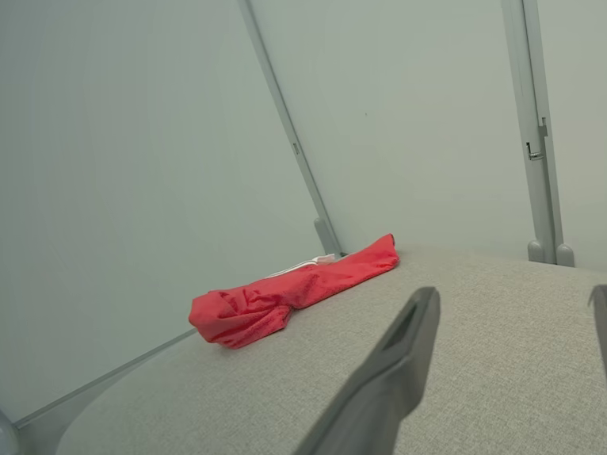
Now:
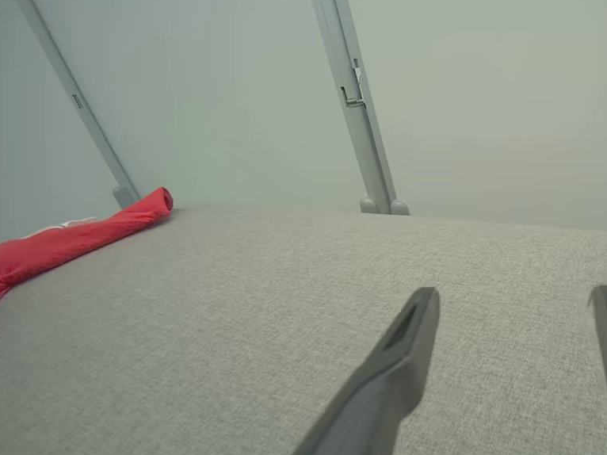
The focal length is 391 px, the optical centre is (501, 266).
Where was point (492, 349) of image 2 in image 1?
out of view
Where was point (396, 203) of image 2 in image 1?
[562, 247]
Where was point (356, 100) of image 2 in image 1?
[539, 154]
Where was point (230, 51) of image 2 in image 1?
[429, 111]
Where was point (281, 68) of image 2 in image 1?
[473, 126]
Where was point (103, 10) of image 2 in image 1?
[326, 78]
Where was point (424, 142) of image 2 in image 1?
[602, 192]
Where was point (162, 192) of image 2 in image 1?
[390, 238]
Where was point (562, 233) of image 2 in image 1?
out of view
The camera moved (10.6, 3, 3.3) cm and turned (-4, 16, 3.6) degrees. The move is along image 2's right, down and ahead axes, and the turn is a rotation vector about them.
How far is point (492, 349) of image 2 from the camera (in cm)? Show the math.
In image 1: out of view, so can't triangulate
Estimated depth ≈ 21.2 cm
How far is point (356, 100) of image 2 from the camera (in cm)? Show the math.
In image 1: (539, 154)
Lens distortion: small
Without the rotation = (539, 154) rotated by (4, -16, -3.6) degrees = (420, 123)
Shift in x = 420 - 356 = 64 px
Pixels from centre = 420 - 501 = -81 px
Depth = (focal length * move right - pixels from centre * move ahead) / shift = (391 * 10.6 - (-81) * 3.3) / 64 = (4144.6 - (-267.3)) / 64 = 4411.9 / 64 = 68.9 cm
